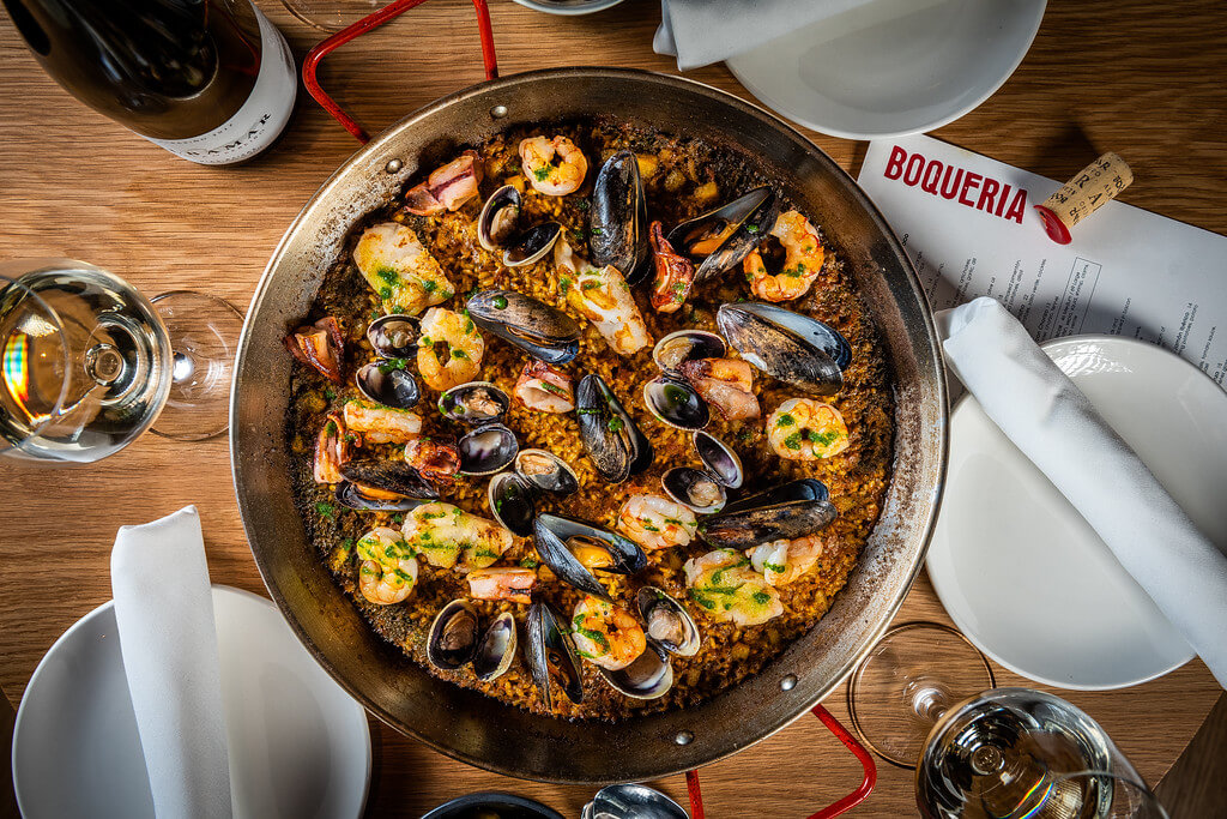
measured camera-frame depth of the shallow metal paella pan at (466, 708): 38.6 cm
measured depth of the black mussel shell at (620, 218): 35.9 cm
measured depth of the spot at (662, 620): 37.7 cm
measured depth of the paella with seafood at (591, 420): 37.0 cm
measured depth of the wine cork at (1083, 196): 37.0 cm
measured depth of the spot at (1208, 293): 38.9 cm
